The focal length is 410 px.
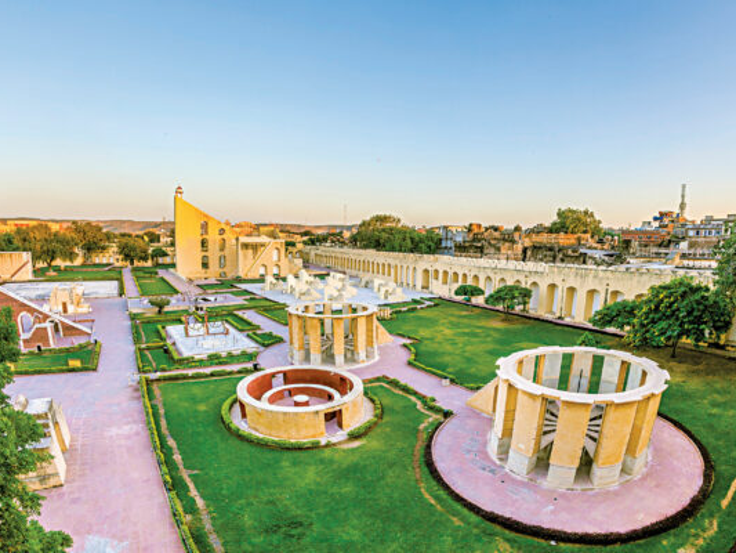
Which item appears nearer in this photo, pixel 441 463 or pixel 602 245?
pixel 441 463

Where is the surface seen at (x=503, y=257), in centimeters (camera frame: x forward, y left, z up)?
(6537, -2128, 288)

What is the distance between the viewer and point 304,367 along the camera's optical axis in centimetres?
2181

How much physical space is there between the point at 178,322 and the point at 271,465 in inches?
981

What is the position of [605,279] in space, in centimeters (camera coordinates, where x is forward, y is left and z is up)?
(3467, -1979, -32)

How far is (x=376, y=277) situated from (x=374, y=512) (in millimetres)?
53126

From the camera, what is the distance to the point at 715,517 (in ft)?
40.3

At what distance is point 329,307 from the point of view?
27.0m

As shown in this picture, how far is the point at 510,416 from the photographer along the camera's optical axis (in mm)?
15165

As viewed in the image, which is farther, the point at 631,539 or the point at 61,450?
the point at 61,450

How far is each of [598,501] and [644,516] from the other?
47.3 inches

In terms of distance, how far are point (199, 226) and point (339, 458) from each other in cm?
5843

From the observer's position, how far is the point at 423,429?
17.8 metres

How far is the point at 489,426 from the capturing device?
706 inches

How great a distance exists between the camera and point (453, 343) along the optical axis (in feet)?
99.7

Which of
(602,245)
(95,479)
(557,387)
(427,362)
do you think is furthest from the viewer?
(602,245)

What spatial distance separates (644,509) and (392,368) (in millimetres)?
14283

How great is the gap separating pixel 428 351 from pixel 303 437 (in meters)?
13.5

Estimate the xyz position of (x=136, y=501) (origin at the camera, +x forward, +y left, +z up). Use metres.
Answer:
(12.99, 7.30, -7.07)

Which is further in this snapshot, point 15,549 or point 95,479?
point 95,479

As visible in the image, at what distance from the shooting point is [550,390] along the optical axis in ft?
44.9

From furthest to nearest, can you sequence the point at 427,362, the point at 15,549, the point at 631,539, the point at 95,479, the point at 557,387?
the point at 427,362
the point at 557,387
the point at 95,479
the point at 631,539
the point at 15,549

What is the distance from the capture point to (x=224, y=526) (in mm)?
12089
